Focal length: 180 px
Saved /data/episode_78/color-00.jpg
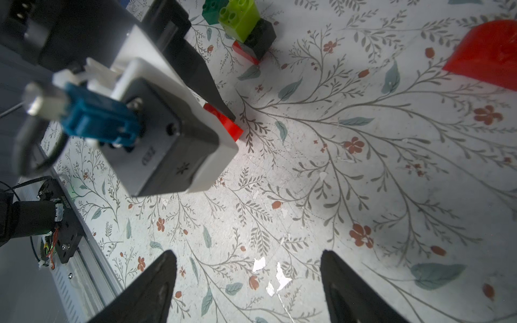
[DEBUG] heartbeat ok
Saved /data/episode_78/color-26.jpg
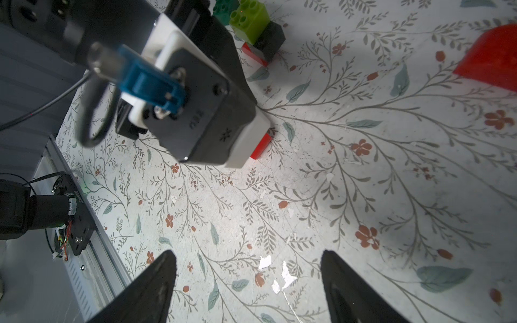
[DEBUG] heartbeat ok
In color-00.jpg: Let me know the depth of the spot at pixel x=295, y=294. 175 millimetres.
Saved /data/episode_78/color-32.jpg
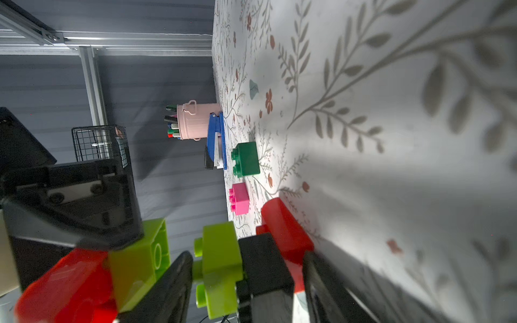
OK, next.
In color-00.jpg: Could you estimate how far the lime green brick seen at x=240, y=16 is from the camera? 187 millimetres.
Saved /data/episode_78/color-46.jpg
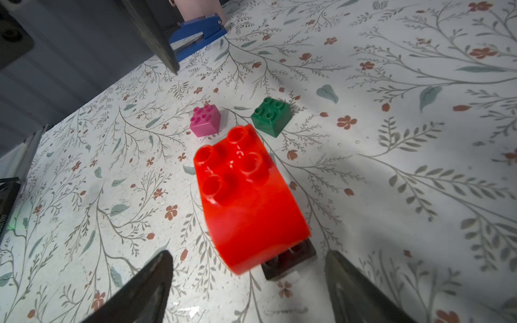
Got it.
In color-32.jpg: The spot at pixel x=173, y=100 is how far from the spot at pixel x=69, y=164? 539 millimetres.
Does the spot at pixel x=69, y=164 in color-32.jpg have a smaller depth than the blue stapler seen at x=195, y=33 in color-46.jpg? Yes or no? Yes.
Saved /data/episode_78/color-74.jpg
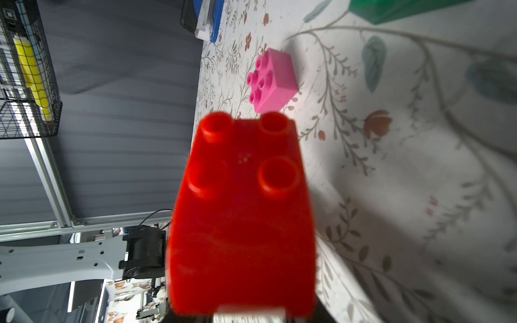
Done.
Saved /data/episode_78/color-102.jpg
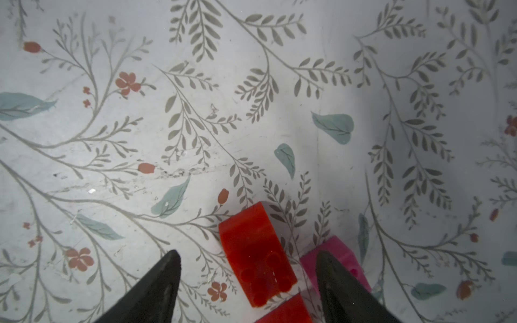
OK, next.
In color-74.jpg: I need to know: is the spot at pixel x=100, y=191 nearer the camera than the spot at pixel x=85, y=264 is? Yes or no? No.
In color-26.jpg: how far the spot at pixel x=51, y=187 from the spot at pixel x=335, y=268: 670 millimetres.
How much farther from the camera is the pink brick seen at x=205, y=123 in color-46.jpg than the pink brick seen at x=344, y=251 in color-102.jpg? 109 millimetres.
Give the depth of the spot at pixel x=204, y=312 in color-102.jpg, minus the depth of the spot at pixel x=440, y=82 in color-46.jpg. -39 millimetres.
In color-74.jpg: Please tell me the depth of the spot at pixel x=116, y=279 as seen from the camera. 340 millimetres.
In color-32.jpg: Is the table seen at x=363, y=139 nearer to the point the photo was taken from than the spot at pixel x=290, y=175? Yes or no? Yes.
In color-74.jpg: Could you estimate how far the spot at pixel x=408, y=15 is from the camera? 70 millimetres.
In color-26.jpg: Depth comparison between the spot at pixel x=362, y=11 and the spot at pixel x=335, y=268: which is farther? The spot at pixel x=362, y=11.
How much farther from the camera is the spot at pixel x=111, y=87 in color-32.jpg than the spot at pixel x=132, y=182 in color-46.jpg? 337 millimetres.
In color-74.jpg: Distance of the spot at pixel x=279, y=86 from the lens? 119 millimetres.
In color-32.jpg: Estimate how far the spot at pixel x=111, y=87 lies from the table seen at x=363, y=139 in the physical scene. 737 millimetres.
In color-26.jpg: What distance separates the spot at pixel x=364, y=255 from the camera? 161 millimetres.
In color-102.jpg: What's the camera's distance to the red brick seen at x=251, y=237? 108 millimetres.
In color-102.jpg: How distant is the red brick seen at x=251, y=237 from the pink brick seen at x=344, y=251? 62 millimetres.
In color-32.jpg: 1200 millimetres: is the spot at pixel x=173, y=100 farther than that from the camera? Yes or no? No.
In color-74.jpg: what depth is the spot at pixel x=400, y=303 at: 70 millimetres.
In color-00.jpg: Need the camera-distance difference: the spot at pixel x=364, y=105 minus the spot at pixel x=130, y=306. 115 millimetres.
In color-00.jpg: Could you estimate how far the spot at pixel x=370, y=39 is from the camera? 184 millimetres.
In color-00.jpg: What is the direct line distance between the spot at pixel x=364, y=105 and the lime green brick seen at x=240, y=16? 151 millimetres.
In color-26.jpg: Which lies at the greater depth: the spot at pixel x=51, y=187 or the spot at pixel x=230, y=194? The spot at pixel x=51, y=187.
